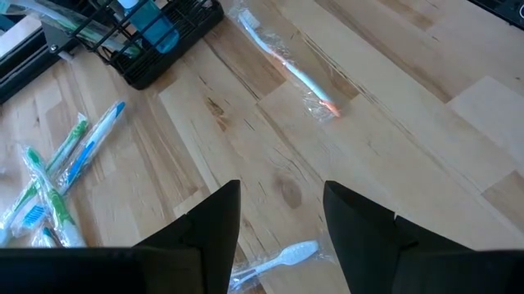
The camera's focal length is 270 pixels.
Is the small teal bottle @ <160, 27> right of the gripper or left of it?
left
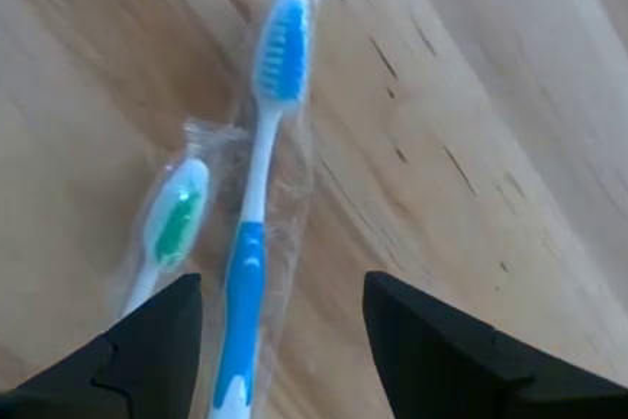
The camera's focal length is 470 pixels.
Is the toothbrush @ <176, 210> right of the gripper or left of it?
left
